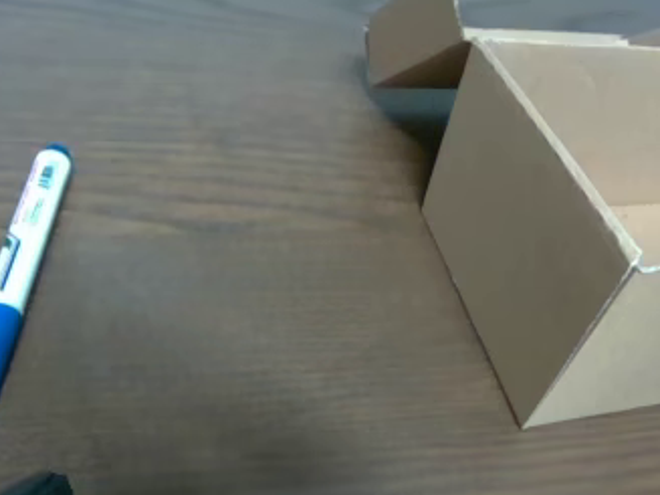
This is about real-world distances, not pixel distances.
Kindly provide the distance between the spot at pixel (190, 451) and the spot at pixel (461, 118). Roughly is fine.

roughly 182 mm

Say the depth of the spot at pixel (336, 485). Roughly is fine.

roughly 233 mm

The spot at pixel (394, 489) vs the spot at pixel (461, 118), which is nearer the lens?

the spot at pixel (394, 489)

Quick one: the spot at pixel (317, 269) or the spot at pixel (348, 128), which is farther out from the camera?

the spot at pixel (348, 128)

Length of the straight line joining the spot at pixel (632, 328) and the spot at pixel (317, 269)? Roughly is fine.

roughly 143 mm

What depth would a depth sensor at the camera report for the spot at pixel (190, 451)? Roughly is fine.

roughly 235 mm

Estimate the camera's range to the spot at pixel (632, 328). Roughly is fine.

roughly 219 mm

